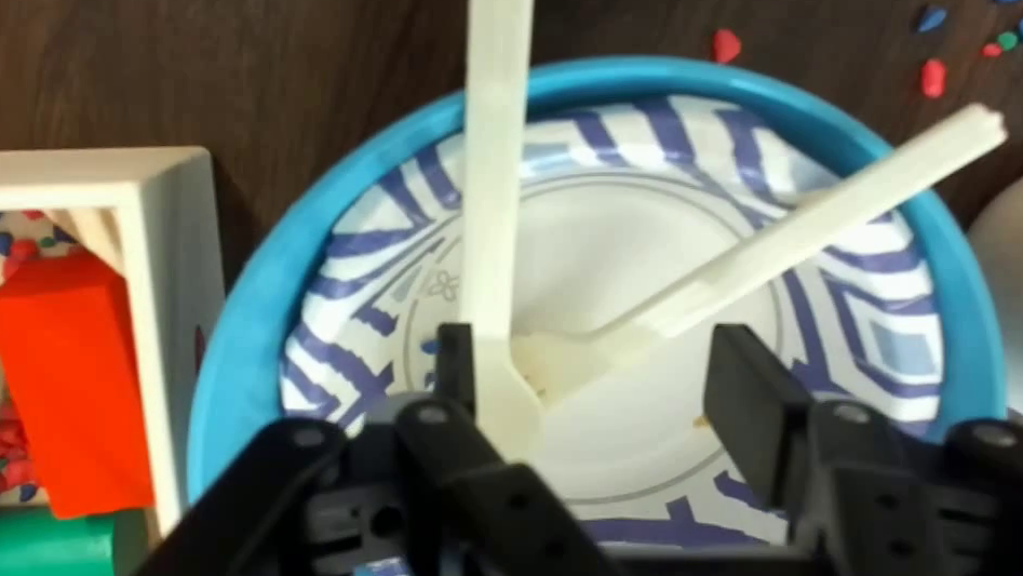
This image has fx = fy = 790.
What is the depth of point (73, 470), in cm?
19.1
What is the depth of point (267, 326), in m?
0.161
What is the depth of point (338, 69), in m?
0.204
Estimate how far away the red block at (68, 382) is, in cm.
19.4
